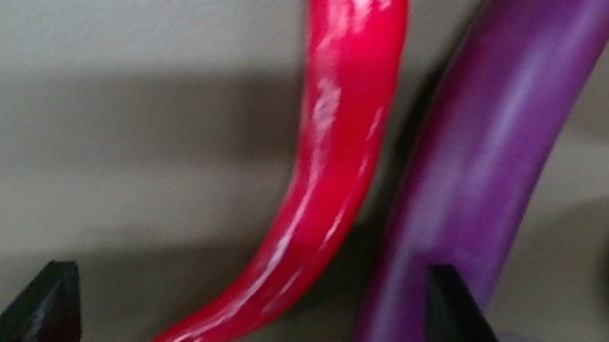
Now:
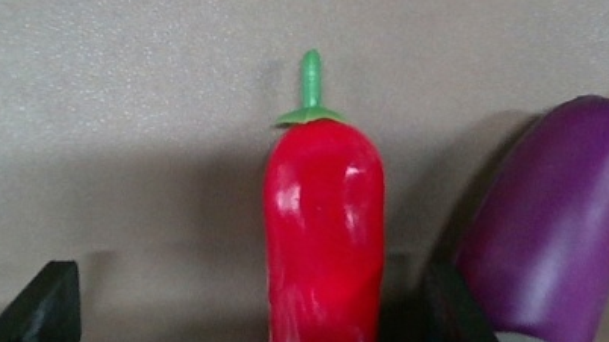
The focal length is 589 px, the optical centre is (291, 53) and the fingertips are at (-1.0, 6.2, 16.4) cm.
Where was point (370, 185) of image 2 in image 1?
out of view
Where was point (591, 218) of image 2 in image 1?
[582, 18]
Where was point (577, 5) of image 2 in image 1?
out of view
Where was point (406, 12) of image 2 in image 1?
out of view
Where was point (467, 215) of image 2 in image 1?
[473, 15]
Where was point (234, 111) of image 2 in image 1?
out of view
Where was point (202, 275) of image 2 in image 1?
[247, 49]
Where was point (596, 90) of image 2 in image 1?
out of view
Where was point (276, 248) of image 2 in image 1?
[318, 12]
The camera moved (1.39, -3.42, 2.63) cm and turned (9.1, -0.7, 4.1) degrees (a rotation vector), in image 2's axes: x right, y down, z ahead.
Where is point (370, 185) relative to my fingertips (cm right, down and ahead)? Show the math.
Match in image 1: out of view, so can't triangulate
Depth ≈ 15.0 cm
Right of the camera = (x - centre x) · depth / focal length = (370 - 291) · 15.0 / 589 = 2.0 cm
Down from the camera = (y - centre y) · depth / focal length = (185 - 53) · 15.0 / 589 = 3.4 cm
Offset = (right, down, depth) - fingertips = (2.0, 3.4, 15.0) - (-1.0, 6.2, 16.4) = (3.0, -2.8, -1.4) cm
If I closed now, would that point be between the fingertips? no
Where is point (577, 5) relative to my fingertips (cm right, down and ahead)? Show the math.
Match in image 1: out of view, so can't triangulate
Depth ≈ 19.3 cm
Right of the camera = (x - centre x) · depth / focal length = (577 - 291) · 19.3 / 589 = 9.4 cm
Down from the camera = (y - centre y) · depth / focal length = (5 - 53) · 19.3 / 589 = -1.6 cm
Offset = (right, down, depth) - fingertips = (9.4, -1.6, 19.3) - (-1.0, 6.2, 16.4) = (10.4, -7.8, 2.9) cm
If I closed now, would that point be between the fingertips? no
